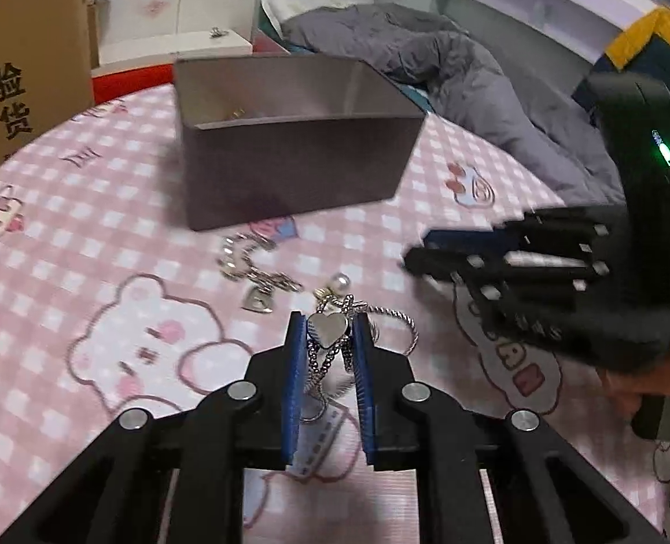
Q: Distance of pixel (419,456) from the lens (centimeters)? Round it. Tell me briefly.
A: Pixel (419,456) sits about 7 centimeters away.
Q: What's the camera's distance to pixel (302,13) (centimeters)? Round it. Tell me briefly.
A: It's about 123 centimeters away.
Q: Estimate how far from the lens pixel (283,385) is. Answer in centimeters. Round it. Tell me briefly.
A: About 9 centimeters from the camera.
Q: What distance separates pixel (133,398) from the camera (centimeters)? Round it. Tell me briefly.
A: The camera is 13 centimeters from pixel (133,398).
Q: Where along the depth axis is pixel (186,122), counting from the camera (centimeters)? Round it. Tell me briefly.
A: 14 centimeters from the camera.
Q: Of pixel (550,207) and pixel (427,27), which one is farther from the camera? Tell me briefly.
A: Probably pixel (427,27).
